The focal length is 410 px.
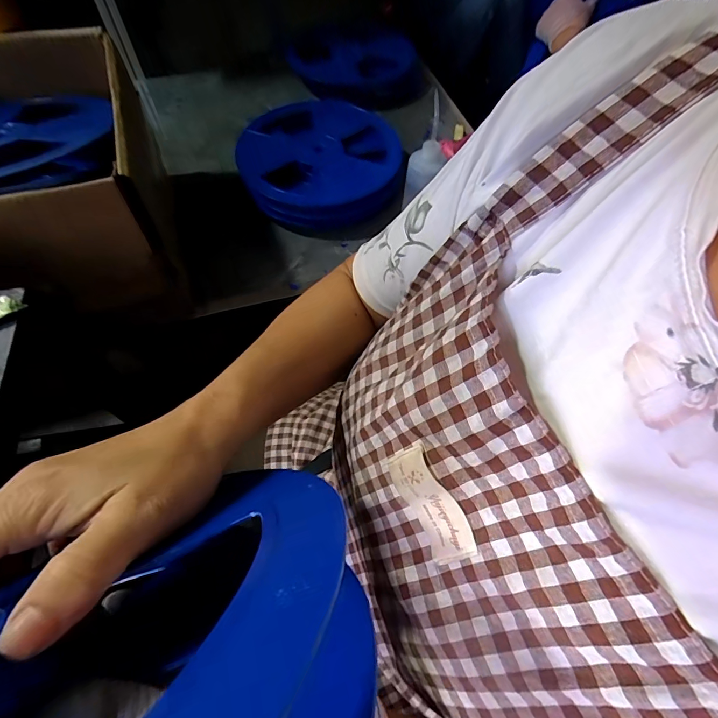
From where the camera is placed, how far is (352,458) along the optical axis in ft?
0.88

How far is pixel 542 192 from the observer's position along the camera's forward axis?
19.5cm

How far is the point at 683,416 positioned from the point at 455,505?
10.8 centimetres

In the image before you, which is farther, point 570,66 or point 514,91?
point 514,91

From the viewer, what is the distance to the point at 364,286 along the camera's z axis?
0.33 metres

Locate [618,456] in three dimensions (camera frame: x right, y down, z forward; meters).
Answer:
(0.100, 0.038, 0.157)

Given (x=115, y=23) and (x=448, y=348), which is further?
(x=115, y=23)

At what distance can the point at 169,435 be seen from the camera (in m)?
0.20

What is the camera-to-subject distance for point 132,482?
0.17m

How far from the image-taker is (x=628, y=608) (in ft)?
0.50

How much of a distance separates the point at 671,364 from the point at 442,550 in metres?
0.14

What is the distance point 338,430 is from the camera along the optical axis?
0.32m

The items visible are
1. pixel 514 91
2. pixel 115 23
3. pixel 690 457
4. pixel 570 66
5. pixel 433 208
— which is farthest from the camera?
pixel 115 23

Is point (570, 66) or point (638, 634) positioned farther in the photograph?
point (570, 66)

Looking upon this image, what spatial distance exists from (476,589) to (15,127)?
2.747 feet

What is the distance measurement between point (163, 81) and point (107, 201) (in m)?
0.88

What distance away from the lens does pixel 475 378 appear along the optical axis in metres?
0.18

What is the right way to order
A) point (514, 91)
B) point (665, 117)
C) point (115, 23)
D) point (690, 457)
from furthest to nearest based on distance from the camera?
point (115, 23) > point (514, 91) > point (665, 117) > point (690, 457)

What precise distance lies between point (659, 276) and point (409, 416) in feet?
0.40

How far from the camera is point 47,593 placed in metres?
0.13

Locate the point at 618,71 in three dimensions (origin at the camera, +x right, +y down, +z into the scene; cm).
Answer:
(11.5, -12.7, 18.0)

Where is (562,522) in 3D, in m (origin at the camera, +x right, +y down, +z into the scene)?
(0.085, 0.068, 0.170)

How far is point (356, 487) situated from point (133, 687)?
148 mm
